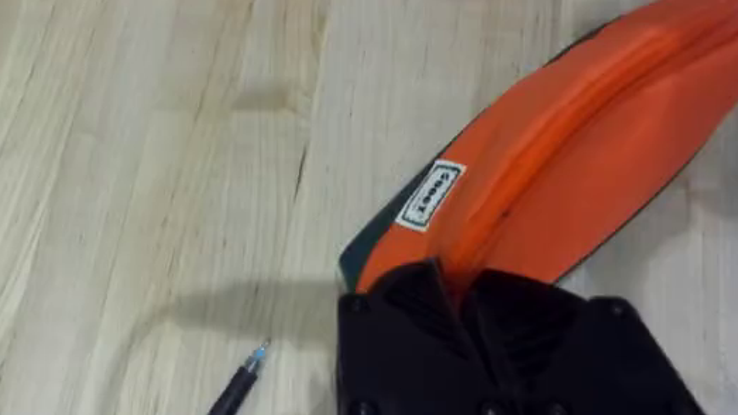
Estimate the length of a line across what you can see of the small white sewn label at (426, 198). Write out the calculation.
Actual span ≈ 3.3 cm
Edge pixels: (409, 227), (450, 161)
Apparent span = √((450 - 409)² + (227 - 161)²) = 78 px
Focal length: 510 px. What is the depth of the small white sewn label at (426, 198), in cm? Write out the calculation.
Depth = focal length × actual span / apparent span = 510 × 3.3 / 78 = 21.6 cm
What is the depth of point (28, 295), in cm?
28.0
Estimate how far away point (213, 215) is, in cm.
28.6
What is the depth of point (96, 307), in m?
0.277
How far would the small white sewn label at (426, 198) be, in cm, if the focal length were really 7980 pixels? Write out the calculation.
Depth = focal length × actual span / apparent span = 7980 × 3.3 / 78 = 337.6 cm
